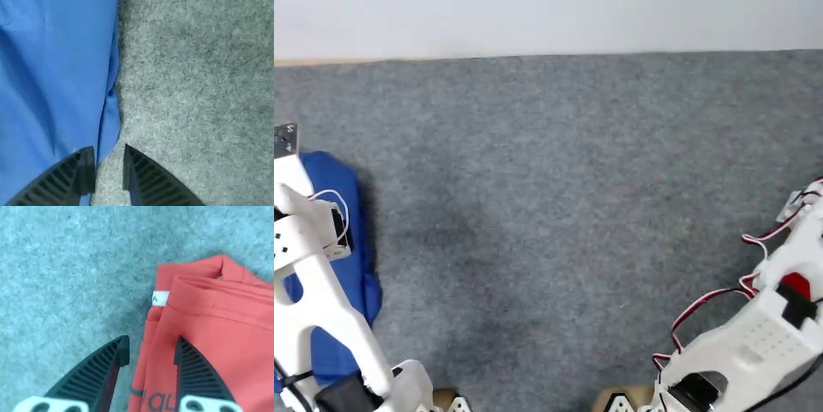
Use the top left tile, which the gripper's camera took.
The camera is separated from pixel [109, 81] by 0.204 m.
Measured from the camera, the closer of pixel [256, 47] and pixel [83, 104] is pixel [83, 104].
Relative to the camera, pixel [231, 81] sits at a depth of 0.235 m.
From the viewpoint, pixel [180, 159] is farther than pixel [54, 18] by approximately 0.080 m.
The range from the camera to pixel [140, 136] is 0.238 m.
